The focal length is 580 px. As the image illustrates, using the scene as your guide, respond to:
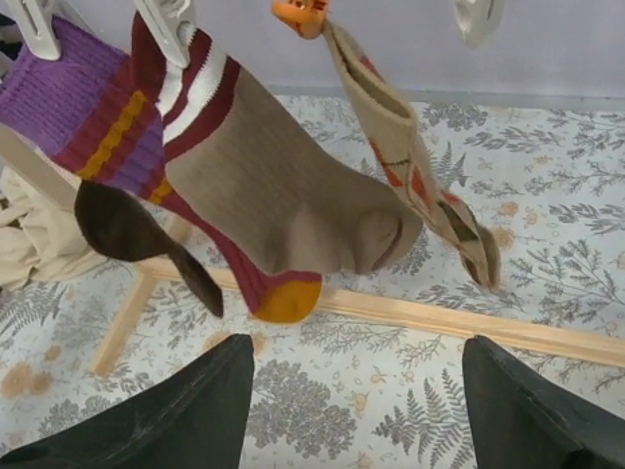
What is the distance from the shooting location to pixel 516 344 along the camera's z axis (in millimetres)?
507

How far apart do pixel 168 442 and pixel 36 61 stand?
27.9 centimetres

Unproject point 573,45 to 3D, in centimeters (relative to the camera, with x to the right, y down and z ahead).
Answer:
(27.8, -20.2, 61.0)

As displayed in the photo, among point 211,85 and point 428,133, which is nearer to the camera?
point 211,85

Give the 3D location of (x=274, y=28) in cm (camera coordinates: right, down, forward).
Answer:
(-4.6, -26.2, 76.8)

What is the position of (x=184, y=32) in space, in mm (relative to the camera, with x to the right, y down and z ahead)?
(-55, -88, 268)

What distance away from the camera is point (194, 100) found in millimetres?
281

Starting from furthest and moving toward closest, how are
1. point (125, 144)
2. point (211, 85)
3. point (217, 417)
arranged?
1. point (125, 144)
2. point (211, 85)
3. point (217, 417)

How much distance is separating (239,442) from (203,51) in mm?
200

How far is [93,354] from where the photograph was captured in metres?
0.71

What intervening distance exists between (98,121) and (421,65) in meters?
0.49

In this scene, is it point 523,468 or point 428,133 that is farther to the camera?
point 428,133

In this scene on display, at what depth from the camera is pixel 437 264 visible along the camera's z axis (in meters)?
0.60

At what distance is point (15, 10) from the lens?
287mm

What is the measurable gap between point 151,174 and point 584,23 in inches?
18.76

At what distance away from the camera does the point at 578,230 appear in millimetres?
559

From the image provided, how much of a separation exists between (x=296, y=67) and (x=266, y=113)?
0.54m

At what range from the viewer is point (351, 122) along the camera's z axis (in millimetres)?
756

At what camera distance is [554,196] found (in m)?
0.59

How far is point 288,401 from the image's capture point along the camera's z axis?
0.58 meters

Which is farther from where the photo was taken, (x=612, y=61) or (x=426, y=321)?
(x=612, y=61)

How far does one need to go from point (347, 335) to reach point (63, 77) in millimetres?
373

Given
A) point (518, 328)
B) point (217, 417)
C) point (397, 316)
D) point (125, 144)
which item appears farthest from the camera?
point (397, 316)
